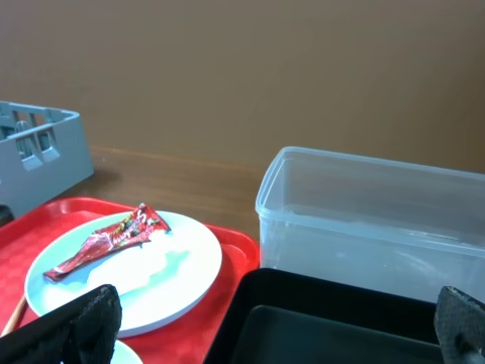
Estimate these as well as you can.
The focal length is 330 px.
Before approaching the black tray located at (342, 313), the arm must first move 6.1 cm to the right and 17.6 cm down.
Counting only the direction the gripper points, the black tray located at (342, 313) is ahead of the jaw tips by 16.3 cm.
